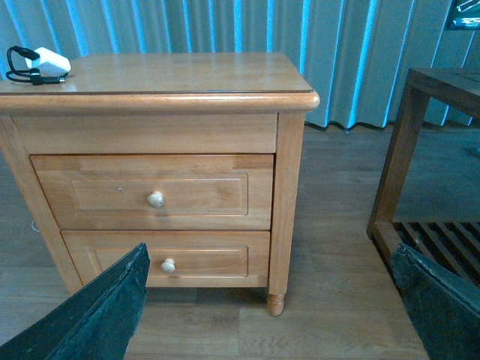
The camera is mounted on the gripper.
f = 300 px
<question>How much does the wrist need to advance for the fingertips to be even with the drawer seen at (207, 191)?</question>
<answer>Still 33.1 cm.</answer>
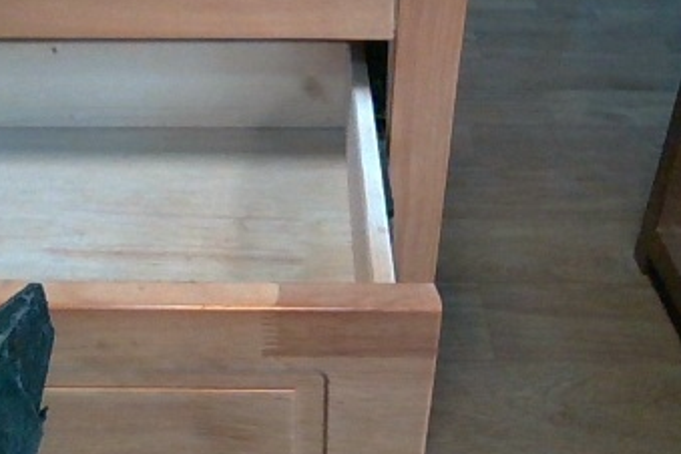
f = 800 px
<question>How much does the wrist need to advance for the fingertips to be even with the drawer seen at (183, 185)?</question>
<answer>Still 34.0 cm.</answer>
